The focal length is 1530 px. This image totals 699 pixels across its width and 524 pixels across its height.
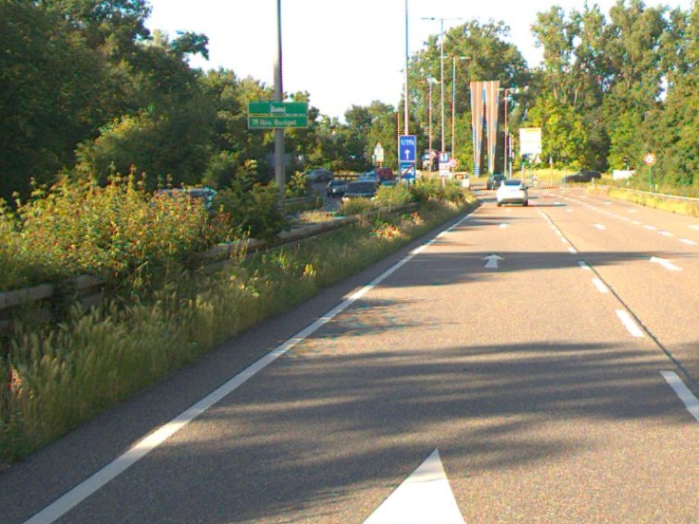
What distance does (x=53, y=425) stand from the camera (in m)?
9.73

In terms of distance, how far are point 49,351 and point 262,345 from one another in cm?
457

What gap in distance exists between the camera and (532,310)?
59.2 feet

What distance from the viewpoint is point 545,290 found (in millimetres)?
21396

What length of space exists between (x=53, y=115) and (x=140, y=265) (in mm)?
40093

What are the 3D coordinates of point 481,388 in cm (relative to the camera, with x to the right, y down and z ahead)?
(98, 90, 1140)

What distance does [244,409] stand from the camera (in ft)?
34.6

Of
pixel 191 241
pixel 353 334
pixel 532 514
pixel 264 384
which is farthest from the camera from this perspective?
pixel 191 241

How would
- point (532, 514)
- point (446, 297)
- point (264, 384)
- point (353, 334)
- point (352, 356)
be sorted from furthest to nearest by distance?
1. point (446, 297)
2. point (353, 334)
3. point (352, 356)
4. point (264, 384)
5. point (532, 514)

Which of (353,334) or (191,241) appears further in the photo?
(191,241)

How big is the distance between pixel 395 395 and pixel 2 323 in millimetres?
2771

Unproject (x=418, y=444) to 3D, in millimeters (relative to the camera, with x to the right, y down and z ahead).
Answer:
(405, 1012, 9002)

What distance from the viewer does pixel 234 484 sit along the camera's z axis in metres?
7.96

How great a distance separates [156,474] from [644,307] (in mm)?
11445

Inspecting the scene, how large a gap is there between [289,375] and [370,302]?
7.33 m

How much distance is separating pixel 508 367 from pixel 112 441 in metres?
4.43

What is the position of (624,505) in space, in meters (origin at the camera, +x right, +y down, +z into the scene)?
(1.31, 1.11, 7.26)

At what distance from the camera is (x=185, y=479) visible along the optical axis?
815 cm

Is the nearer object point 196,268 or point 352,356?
point 352,356

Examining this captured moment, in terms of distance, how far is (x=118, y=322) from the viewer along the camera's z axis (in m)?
12.7

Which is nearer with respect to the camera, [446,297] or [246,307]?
[246,307]

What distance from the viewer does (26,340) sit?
11.2 meters

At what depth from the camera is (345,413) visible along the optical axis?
10410mm
